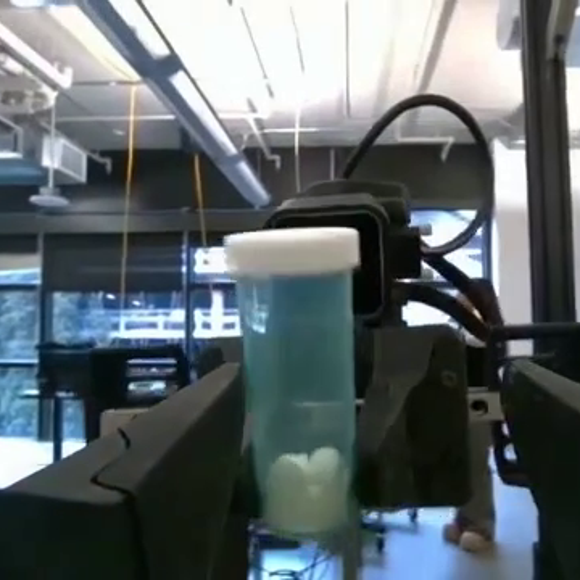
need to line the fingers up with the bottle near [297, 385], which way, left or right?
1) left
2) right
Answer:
1
